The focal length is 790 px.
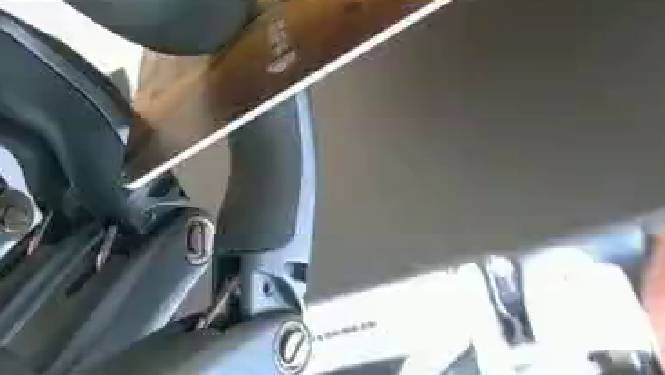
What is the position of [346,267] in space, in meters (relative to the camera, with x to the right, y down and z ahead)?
(0.004, 0.028, 0.284)

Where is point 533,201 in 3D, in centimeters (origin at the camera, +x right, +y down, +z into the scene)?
(6.4, 0.5, 26.4)

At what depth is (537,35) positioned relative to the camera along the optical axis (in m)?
0.275

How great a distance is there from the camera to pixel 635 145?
25.6cm

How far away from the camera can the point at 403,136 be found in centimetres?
28.5

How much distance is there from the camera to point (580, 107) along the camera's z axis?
0.869 ft

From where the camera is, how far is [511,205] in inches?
10.50

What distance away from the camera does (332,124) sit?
29.6 cm

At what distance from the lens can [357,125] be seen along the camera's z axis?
0.958ft

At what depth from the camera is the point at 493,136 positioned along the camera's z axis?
27.3cm

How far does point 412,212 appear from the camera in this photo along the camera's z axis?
0.279m
